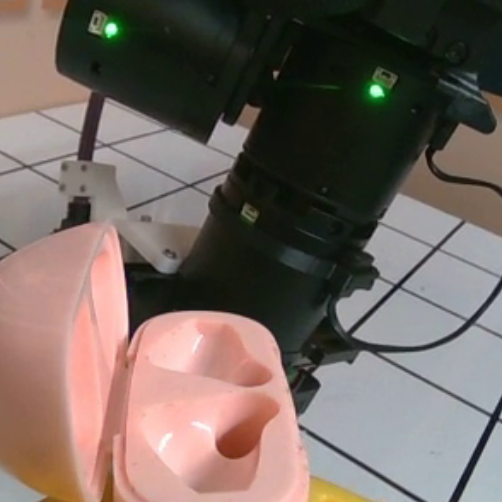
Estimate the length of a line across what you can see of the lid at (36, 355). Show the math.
Real size ≈ 2.8 cm
Edges: (26, 483), (47, 238)
Apparent size = sqrt((47 - 26)^2 + (483 - 238)^2) = 246 px
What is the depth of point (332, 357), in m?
0.270
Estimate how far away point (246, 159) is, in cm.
23.4
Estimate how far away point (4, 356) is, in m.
0.062
